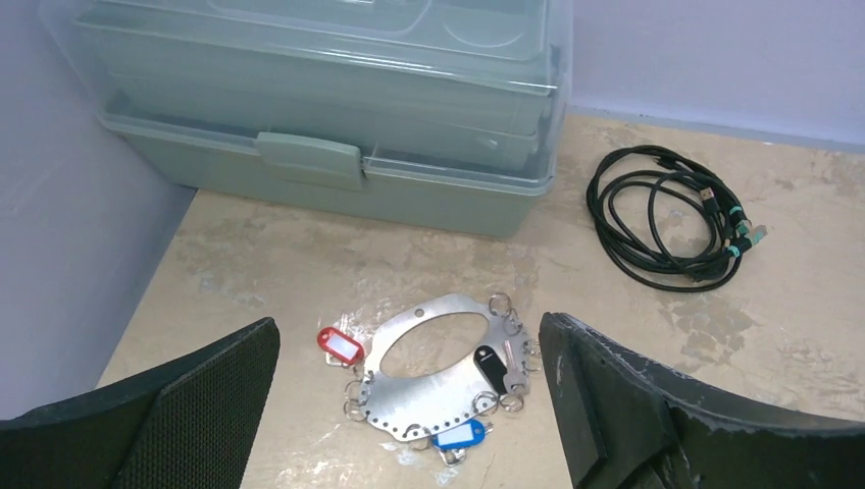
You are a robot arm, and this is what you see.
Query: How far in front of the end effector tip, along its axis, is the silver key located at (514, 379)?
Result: 10.1 centimeters more.
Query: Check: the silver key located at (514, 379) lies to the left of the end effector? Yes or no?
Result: no
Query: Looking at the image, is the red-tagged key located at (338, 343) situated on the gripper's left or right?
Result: My answer: left.
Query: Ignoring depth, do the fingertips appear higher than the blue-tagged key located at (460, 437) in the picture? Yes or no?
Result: Yes.
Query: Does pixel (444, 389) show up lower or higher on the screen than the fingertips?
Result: Pixel (444, 389) is lower in the camera image.
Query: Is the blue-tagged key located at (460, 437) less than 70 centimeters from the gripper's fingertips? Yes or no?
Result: yes
